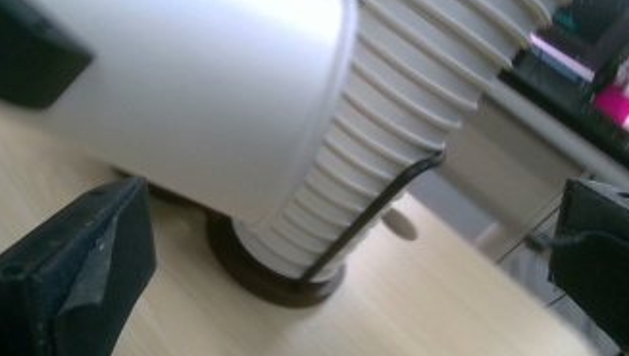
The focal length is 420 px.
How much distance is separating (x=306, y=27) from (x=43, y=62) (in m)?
0.064

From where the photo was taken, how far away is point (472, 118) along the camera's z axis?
152.9cm

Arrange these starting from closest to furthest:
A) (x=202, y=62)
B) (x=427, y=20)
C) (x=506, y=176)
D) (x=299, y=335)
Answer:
1. (x=202, y=62)
2. (x=427, y=20)
3. (x=299, y=335)
4. (x=506, y=176)

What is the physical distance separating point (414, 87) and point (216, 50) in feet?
0.404

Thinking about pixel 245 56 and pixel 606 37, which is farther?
pixel 606 37

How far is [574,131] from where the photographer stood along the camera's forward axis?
3.334 feet

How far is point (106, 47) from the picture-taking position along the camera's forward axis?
0.101m

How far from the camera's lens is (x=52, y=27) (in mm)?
92

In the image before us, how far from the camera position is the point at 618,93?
165.5cm

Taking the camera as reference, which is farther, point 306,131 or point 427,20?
point 427,20

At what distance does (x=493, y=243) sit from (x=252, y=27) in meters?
1.760

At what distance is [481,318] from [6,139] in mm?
392

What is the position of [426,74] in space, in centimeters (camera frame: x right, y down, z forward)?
(5.4, -5.0, 20.1)

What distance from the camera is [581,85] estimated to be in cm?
175.7

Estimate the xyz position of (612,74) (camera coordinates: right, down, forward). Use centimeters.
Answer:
(119.2, -41.7, 165.5)

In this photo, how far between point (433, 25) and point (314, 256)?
0.477ft

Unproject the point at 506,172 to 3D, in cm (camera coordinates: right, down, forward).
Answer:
(70.4, -2.3, 153.4)

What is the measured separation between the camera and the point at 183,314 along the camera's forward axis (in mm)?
225

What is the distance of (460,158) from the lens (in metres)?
1.591

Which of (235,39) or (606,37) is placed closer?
(235,39)

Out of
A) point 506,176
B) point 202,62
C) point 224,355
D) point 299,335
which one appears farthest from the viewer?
point 506,176

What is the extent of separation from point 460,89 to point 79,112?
0.558 ft

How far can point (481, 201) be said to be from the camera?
1605mm
